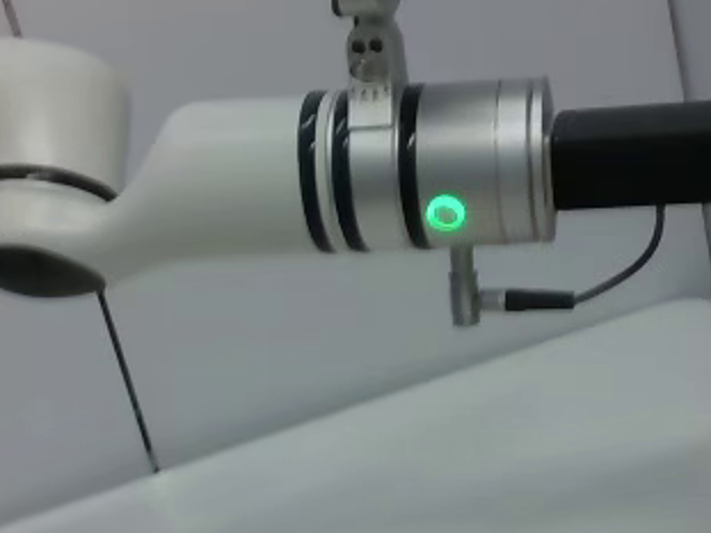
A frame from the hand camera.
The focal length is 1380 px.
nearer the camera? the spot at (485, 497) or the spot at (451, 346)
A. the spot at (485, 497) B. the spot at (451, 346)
A. the spot at (485, 497)
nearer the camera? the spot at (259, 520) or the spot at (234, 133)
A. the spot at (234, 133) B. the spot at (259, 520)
A. the spot at (234, 133)
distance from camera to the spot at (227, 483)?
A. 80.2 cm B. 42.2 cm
A. 80.2 cm
